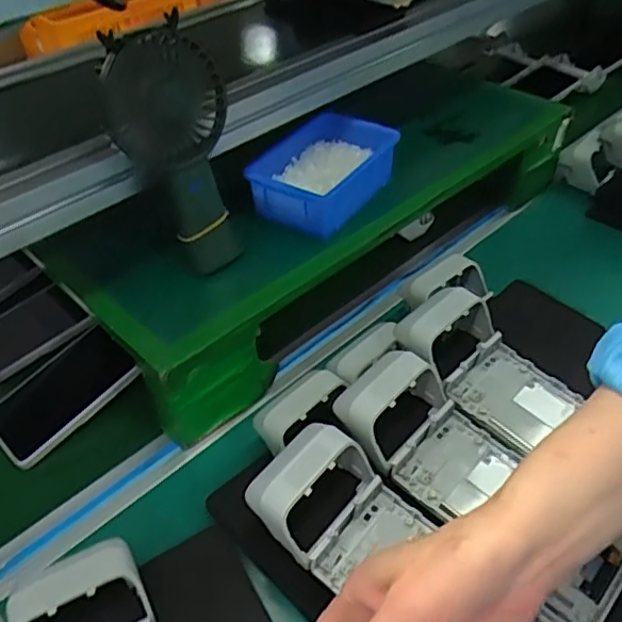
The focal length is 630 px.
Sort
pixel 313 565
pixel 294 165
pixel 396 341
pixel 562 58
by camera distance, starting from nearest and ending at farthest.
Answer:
pixel 313 565, pixel 396 341, pixel 294 165, pixel 562 58

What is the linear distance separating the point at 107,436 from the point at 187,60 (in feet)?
1.150

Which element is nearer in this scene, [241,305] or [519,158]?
[241,305]

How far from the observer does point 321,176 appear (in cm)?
60.8

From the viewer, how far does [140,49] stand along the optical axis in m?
0.443

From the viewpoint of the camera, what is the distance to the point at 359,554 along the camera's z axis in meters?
0.437

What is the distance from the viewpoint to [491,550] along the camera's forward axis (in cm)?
30.8

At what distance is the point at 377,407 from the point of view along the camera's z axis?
0.464 meters

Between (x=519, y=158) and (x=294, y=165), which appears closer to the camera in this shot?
(x=294, y=165)

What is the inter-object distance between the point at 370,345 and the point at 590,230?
14.33 inches

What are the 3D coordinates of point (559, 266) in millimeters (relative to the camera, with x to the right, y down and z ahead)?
(306, -54, 773)

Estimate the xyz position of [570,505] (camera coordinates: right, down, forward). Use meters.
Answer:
(0.132, 0.099, 0.321)

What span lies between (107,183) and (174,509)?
0.880 feet

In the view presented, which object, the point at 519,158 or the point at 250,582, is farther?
the point at 519,158

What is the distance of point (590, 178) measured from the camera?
0.748m

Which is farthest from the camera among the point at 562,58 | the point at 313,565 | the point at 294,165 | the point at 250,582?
the point at 562,58

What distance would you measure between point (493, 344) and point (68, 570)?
37.4 centimetres

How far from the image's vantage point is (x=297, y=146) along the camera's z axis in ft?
2.026

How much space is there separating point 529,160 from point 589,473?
0.467 m

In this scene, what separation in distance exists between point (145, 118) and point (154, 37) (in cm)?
5.6

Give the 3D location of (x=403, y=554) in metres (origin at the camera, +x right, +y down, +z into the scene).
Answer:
(0.048, 0.127, 0.327)

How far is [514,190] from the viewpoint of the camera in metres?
0.749

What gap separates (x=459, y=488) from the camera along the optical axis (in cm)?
46.9
